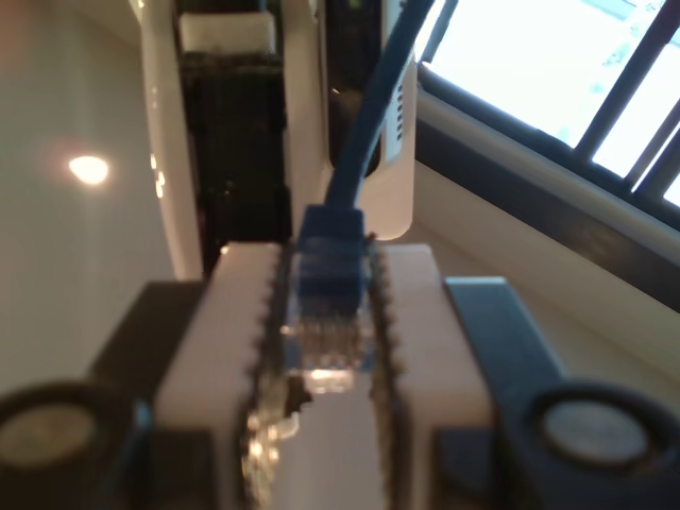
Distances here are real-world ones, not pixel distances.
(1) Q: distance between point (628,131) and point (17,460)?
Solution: 9.3 ft
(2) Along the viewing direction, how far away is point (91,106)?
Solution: 9.3 ft
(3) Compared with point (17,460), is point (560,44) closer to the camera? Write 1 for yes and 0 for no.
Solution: 0
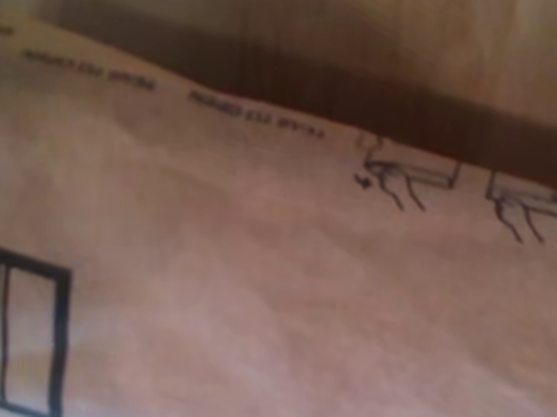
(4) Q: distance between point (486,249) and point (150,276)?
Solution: 0.2 ft
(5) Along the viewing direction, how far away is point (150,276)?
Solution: 0.6 ft
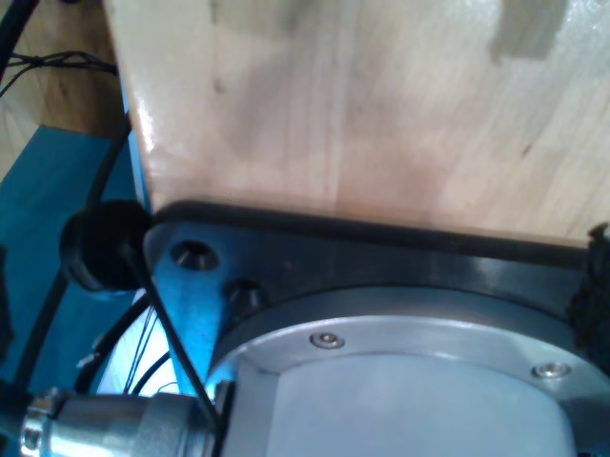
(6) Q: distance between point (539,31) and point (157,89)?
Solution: 0.2 ft
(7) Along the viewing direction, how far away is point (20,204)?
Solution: 3.9 ft
